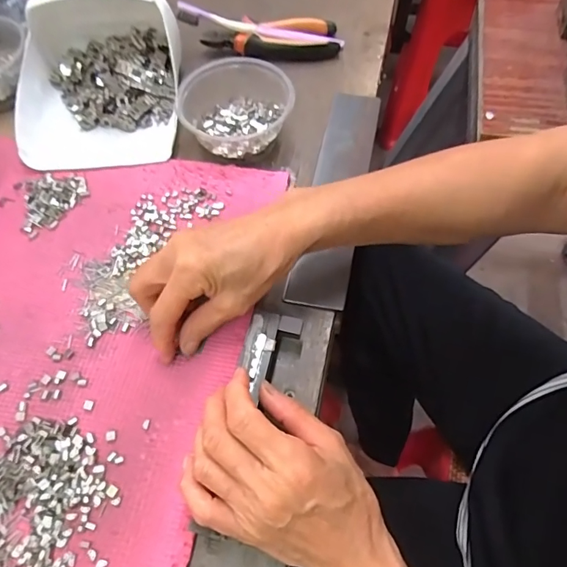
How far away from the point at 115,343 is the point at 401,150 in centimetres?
72.7

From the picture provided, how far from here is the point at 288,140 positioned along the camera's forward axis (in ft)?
1.500

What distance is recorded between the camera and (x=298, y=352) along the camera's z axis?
1.187 ft

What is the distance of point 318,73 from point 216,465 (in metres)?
0.425

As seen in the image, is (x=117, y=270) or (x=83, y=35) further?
(x=83, y=35)

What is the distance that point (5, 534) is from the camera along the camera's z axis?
0.967 feet

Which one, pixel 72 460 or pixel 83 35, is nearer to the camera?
pixel 72 460

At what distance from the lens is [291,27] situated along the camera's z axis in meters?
0.516

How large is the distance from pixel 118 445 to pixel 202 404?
6.3 cm

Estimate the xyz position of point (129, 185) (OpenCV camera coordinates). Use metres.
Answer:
(-0.143, -0.091, 0.431)

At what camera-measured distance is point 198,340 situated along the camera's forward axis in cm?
34.1

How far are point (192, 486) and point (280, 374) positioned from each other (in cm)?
10.7

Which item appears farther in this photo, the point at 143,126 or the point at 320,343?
the point at 143,126

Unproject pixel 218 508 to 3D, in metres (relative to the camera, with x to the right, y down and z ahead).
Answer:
(-0.038, 0.130, 0.270)

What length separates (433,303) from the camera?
58.5cm

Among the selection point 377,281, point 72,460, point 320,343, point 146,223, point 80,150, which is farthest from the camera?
point 377,281

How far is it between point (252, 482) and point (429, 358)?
1.186 feet

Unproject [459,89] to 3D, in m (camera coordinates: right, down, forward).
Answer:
(0.285, -0.315, 0.753)

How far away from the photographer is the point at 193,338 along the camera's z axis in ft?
1.114

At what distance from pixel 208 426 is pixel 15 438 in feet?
0.494

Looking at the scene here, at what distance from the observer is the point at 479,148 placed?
1.099 feet

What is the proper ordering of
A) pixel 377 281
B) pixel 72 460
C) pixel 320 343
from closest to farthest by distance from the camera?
pixel 72 460 → pixel 320 343 → pixel 377 281

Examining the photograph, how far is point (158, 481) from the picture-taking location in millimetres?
310
